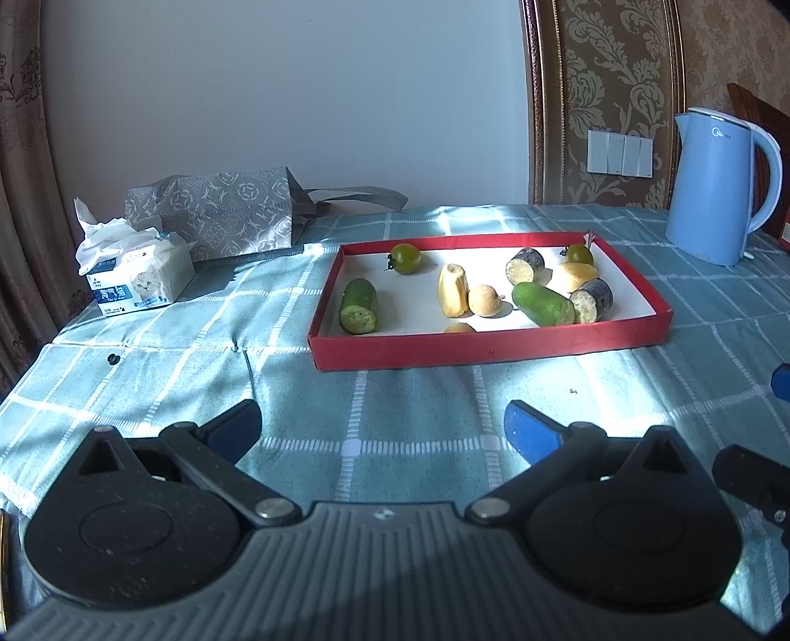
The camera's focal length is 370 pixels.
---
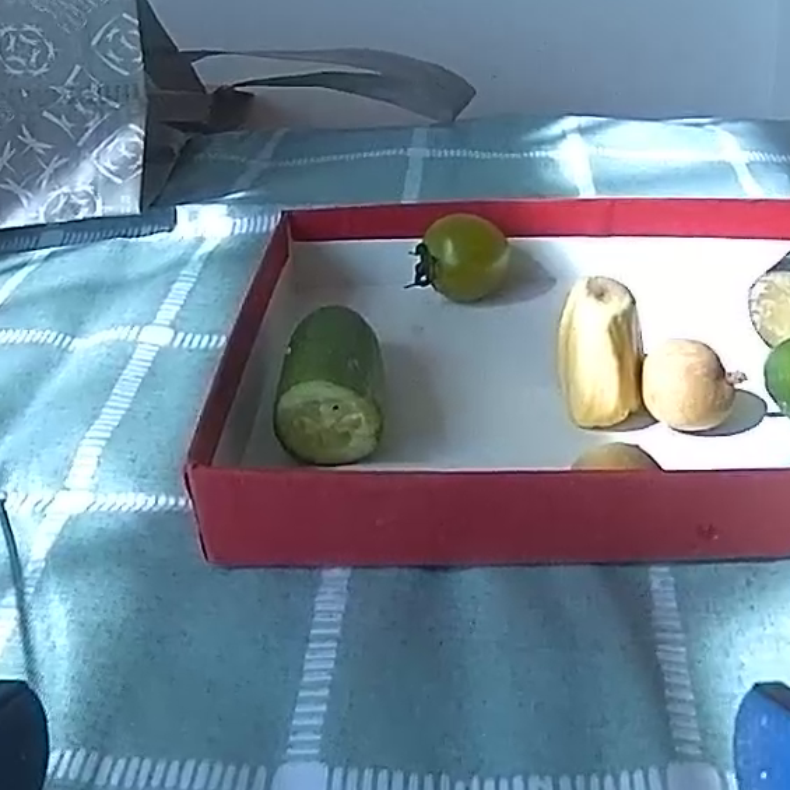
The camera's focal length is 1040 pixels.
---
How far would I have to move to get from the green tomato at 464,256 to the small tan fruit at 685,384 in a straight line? approx 115 millimeters
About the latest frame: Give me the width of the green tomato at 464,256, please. Somewhere near 36 millimeters.
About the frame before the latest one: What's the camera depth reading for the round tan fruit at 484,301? It's about 316 millimeters away.
